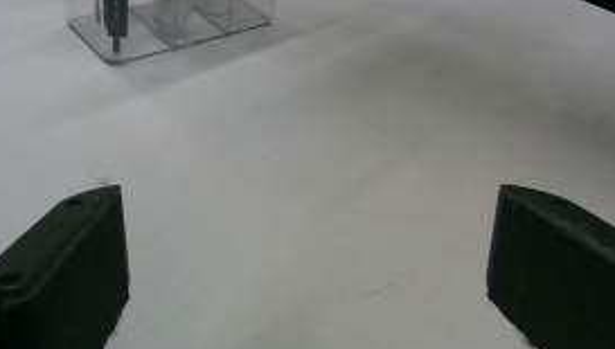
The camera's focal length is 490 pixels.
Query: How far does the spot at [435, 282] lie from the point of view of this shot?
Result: 21.0cm
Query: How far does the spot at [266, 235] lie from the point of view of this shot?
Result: 20.7cm
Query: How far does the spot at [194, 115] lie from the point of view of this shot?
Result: 25.5cm
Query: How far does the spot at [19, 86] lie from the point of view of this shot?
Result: 24.1cm
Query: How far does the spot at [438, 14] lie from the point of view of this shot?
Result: 42.0cm
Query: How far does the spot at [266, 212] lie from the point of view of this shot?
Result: 21.6cm
